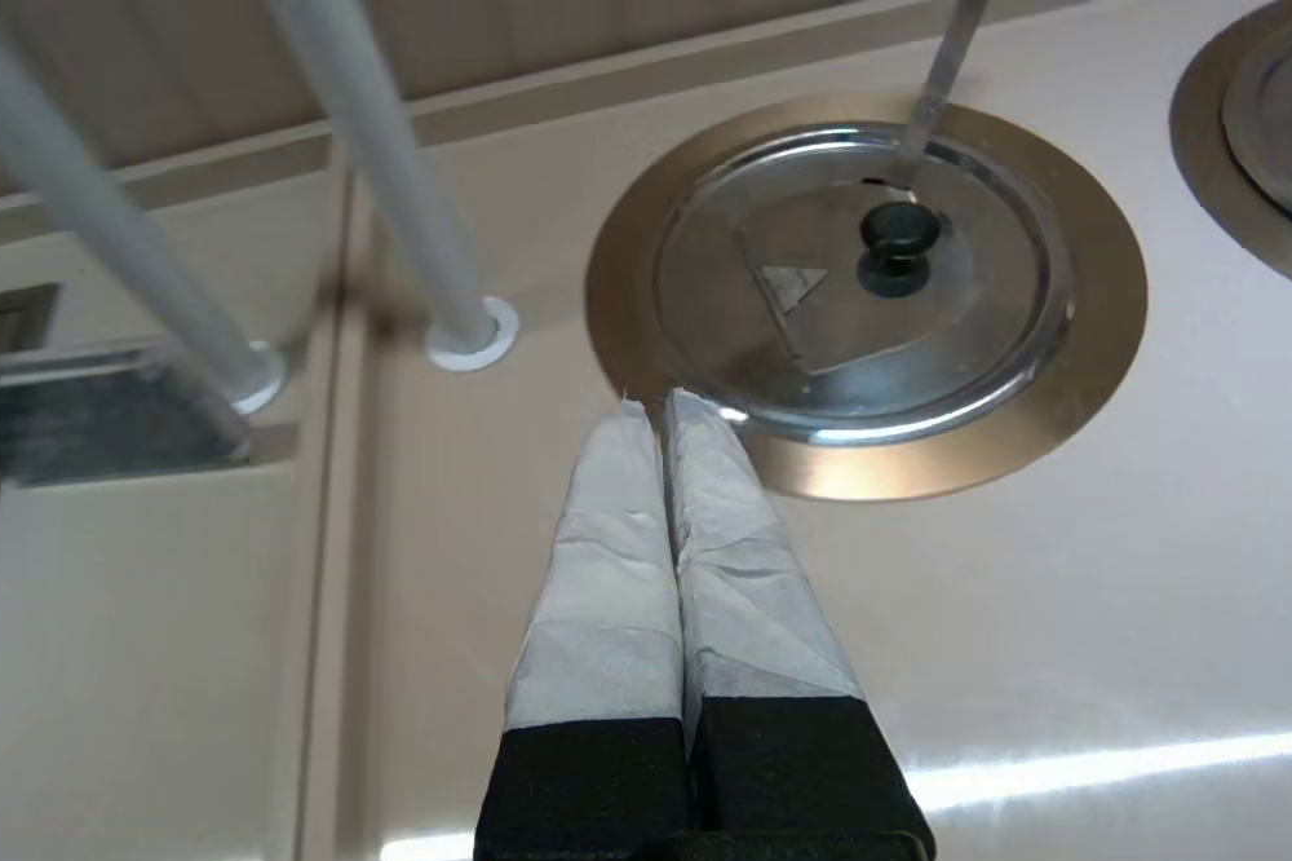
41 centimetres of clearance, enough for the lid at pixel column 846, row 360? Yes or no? Yes.
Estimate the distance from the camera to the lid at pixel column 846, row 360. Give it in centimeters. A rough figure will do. 45 centimetres.
